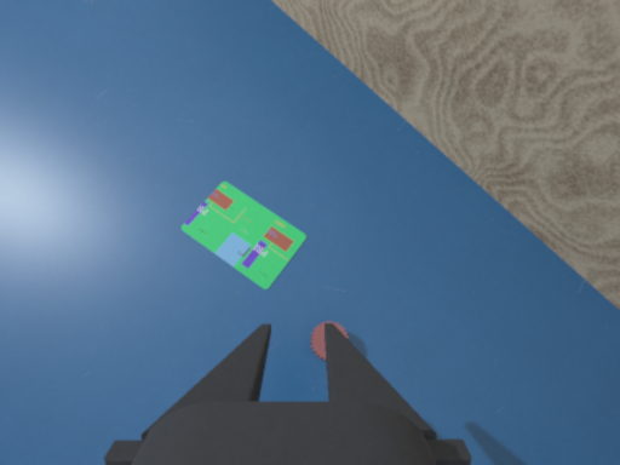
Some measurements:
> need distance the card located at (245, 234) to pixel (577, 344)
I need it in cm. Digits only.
26.4
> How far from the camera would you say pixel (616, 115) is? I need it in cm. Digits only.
18.2
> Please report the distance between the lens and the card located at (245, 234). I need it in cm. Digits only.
26.1
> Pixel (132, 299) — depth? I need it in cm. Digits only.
23.9
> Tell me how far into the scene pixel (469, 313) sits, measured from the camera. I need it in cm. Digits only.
24.9
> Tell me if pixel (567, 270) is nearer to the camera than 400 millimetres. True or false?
True.
